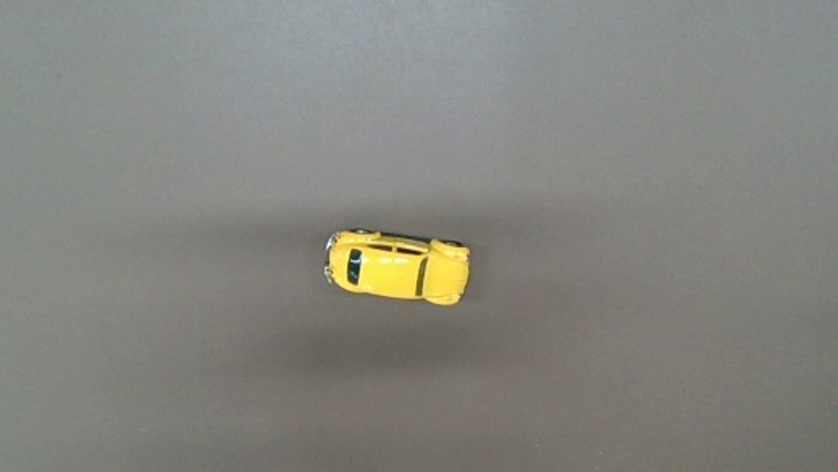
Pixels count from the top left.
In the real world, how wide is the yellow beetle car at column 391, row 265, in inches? approx. 1.9 in
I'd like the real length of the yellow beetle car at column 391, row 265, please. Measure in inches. approx. 4.2 in
